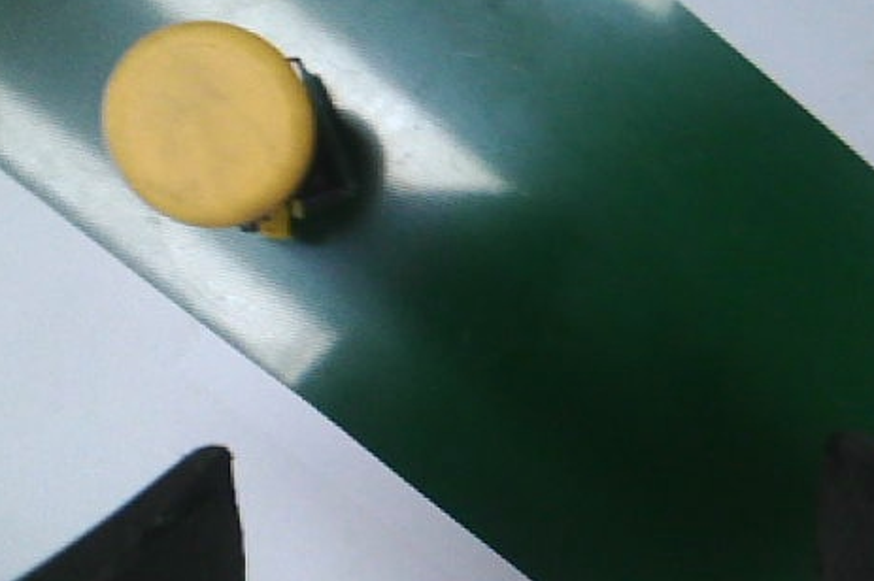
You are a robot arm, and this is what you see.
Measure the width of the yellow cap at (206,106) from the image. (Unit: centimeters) 3.7 cm
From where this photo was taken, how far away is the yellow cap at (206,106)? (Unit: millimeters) 170 mm
